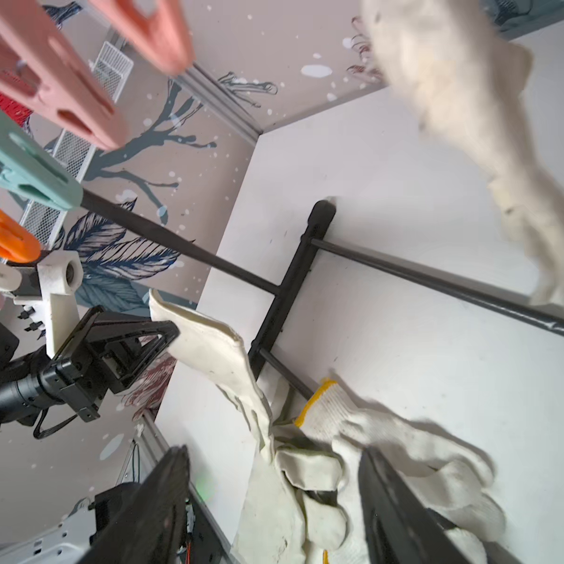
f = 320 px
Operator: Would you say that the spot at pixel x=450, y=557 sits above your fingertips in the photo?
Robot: no
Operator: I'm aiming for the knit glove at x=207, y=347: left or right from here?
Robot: left
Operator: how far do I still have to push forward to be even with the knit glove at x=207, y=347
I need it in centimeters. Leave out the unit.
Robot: 18.6
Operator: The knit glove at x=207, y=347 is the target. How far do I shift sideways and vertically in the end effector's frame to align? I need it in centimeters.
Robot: left by 6.3 / down by 10.7
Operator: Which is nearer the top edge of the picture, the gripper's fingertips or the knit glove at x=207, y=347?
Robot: the knit glove at x=207, y=347
